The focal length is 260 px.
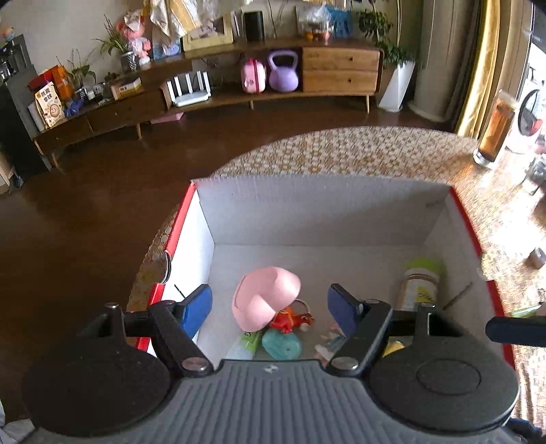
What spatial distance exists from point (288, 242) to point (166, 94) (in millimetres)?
1462

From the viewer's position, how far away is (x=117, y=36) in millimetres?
1083

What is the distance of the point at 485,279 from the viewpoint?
0.519 feet

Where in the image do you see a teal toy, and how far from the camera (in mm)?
[282, 345], 220 mm

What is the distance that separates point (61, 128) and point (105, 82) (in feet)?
1.533

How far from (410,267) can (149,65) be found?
5.666 ft

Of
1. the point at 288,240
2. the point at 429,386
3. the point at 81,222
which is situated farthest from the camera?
the point at 81,222

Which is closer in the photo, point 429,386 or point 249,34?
point 429,386

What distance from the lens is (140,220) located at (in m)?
1.075

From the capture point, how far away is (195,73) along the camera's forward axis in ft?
4.547

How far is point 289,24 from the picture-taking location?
1305mm

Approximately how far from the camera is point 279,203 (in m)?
0.265

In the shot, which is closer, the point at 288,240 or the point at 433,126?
the point at 288,240

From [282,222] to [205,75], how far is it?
4.947 ft

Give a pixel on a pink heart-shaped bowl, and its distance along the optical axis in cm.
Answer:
(264, 297), 23.2 cm

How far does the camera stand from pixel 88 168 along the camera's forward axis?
1412 mm

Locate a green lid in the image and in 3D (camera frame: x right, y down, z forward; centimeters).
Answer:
(425, 264), at (16.5, 3.9, 23.6)

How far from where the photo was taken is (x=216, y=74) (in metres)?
1.520

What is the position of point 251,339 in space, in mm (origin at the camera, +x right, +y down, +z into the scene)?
(-19, 107, 228)

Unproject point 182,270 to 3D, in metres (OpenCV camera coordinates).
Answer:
(-0.079, 0.039, 0.218)
